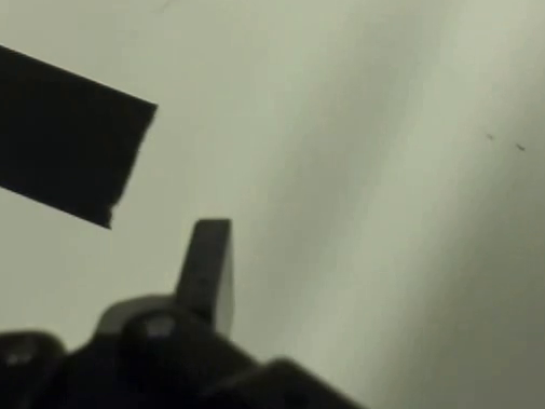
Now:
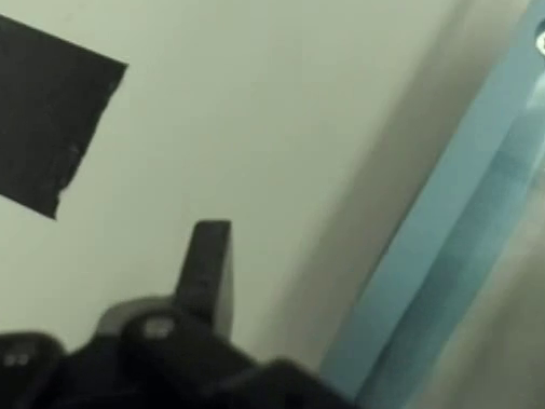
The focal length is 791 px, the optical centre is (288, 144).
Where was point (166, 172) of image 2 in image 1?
[191, 188]
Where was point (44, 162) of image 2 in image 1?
[91, 183]
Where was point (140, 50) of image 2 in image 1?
[165, 93]
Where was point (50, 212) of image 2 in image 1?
[105, 223]
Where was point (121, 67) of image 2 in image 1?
[152, 107]
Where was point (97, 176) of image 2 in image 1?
[135, 192]
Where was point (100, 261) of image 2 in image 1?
[143, 258]
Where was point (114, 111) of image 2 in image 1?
[150, 144]
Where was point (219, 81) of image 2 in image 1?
[228, 118]
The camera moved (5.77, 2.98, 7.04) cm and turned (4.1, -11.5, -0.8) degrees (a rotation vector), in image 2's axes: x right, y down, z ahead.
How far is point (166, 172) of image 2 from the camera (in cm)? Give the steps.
Same point in image 1: (191, 188)
Lens distortion: small
Corrected for the turn = (191, 188) rotated by (-4.1, 11.5, 0.8) degrees = (349, 245)
Parallax in x = 349 - 166 = 183 px
Pixels from centre = 349 - 288 = 61 px
Depth = (focal length × move right - pixels from centre × move ahead) / parallax = (791 × 5.77 - 61 × 7.04) / 183 = (4564.07 - 429.44) / 183 = 4134.63 / 183 = 22.6 cm
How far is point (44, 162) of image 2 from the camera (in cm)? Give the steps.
Same point in image 1: (91, 183)
Lens distortion: small
Corrected for the turn = (91, 183) rotated by (-4.1, 11.5, 0.8) degrees = (252, 237)
Parallax in x = 252 - 44 = 208 px
Pixels from centre = 252 - 288 = -36 px
Depth = (focal length × move right - pixels from centre × move ahead) / parallax = (791 × 5.77 - (-36) × 7.04) / 208 = (4564.07 - (-253.44)) / 208 = 4817.51 / 208 = 23.2 cm
